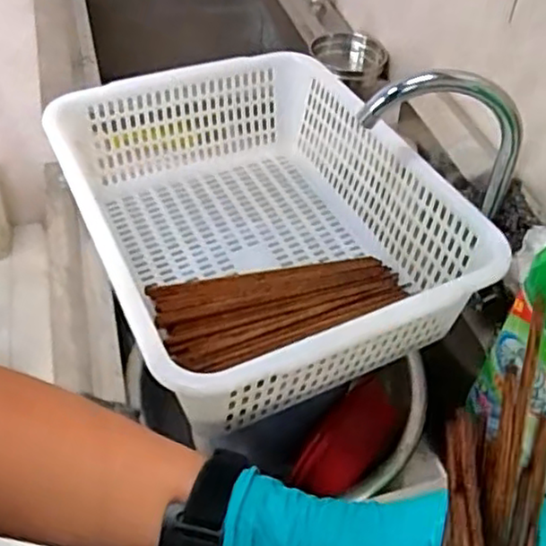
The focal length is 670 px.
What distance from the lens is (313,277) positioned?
2.658ft

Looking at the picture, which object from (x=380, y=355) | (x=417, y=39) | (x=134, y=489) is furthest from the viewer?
(x=417, y=39)

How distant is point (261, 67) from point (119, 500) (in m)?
0.672

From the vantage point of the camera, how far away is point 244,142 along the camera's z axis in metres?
0.956

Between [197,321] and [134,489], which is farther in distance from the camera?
[197,321]

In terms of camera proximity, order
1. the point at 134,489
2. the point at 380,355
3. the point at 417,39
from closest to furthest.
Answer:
the point at 134,489, the point at 380,355, the point at 417,39

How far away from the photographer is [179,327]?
737mm

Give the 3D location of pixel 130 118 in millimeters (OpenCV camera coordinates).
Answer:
(-183, -202, 857)

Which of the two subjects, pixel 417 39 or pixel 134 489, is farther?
pixel 417 39

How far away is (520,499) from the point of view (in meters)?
0.279

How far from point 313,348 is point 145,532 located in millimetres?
248

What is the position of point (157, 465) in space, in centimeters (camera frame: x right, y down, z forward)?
(-5.9, 9.7, 36.5)

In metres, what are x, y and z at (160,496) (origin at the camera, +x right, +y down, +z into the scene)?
(-0.056, 0.111, 0.360)

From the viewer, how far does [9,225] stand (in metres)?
1.896

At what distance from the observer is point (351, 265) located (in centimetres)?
82.8

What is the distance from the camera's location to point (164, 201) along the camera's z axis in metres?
0.902

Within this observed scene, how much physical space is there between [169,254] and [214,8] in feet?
2.756

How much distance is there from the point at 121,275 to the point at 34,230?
138.5 cm

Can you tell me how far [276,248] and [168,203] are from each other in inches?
6.56

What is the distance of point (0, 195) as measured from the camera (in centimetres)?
182.4

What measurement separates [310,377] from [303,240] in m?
0.252

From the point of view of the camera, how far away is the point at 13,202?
185.2 cm
